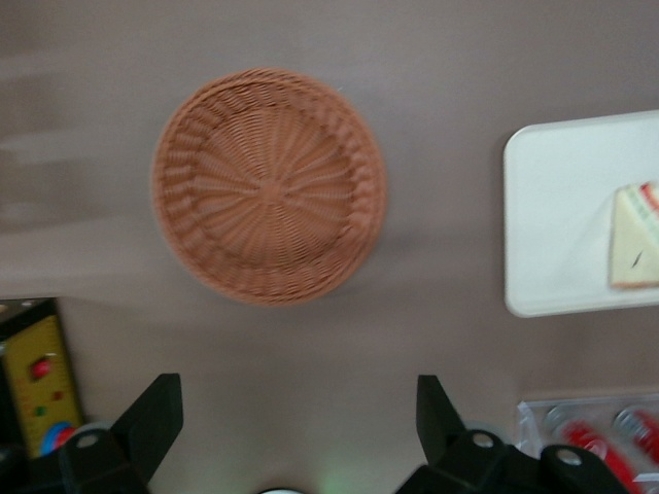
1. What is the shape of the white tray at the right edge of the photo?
Rectangular with rounded corners
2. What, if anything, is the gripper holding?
Nothing
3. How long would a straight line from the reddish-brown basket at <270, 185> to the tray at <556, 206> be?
About 39.4 cm.
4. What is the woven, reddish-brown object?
A wicker basket
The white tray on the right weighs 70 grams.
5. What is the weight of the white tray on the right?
The white tray on the right weighs 70 grams.
